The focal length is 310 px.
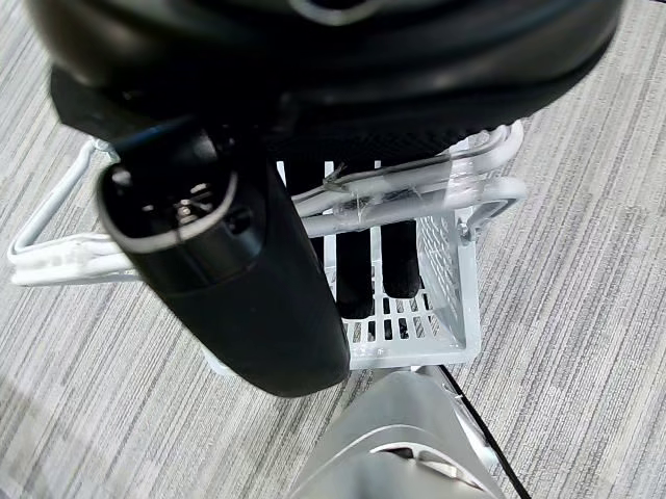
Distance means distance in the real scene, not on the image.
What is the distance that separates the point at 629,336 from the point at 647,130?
40.2 centimetres

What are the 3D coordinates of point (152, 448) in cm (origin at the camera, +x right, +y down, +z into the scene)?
(-38.3, 40.7, 67.4)

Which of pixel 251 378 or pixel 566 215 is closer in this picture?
pixel 251 378

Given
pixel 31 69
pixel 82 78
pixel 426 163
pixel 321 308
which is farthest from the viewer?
pixel 31 69

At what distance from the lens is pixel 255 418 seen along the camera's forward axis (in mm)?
646

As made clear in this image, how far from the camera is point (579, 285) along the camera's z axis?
0.593 metres

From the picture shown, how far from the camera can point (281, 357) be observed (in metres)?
0.069

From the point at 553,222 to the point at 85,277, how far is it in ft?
2.378

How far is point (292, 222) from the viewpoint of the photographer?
0.200 feet

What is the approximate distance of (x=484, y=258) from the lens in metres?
0.632

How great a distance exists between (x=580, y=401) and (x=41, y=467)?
1.145m

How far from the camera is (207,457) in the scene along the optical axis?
0.648 m

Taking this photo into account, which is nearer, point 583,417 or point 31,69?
point 583,417

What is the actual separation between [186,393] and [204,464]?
145mm

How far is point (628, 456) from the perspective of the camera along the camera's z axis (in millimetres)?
521

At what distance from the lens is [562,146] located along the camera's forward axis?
0.633 metres

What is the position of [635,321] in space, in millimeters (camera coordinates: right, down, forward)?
(548, 115, 564)

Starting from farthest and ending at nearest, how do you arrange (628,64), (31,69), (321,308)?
(31,69), (628,64), (321,308)

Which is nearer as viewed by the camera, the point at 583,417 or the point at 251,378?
the point at 251,378

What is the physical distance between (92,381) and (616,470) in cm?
106.1

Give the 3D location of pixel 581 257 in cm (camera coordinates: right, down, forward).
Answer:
(47.5, -0.2, 60.0)

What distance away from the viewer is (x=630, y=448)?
52.3 centimetres

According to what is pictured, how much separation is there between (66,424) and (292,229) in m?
0.980
